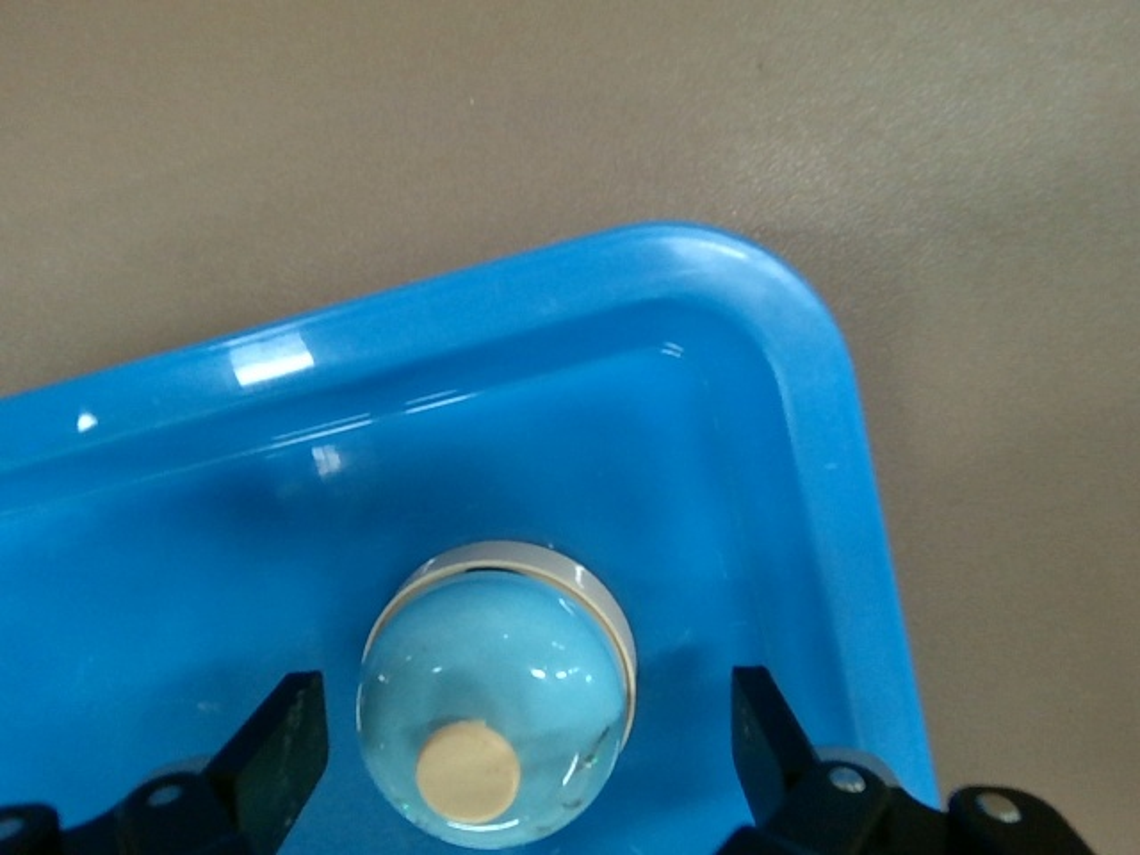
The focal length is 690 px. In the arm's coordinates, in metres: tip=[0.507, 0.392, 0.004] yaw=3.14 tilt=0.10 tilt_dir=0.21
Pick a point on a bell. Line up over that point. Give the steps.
Bell: at (494, 706)
Going straight down, the gripper lands at: (528, 681)
Error right in the picture ≈ -0.002 m
Error up in the picture ≈ 0.011 m (as if seen from straight overhead; perspective puts the point's pixel below the landing spot)
Picture right, in the arm's axes = (cos(yaw), sin(yaw)) = (cos(3.14), sin(3.14)) = (-1.000, 0.002)
Picture up, in the arm's axes = (-sin(yaw), cos(yaw)) = (-0.002, -1.000)
Move = error right × picture right + error up × picture up = -0.002 × (-1.000, 0.002) + 0.011 × (-0.002, -1.000) = (0.002, -0.011) m
Goal = tip + move = (0.507, 0.392) + (0.002, -0.011) = (0.509, 0.381) m
Distance to move = √(0.002² + (-0.011)²) = 0.011 m
Lined up before moving (within 0.02 m)? 0.011 < 0.02, so yes
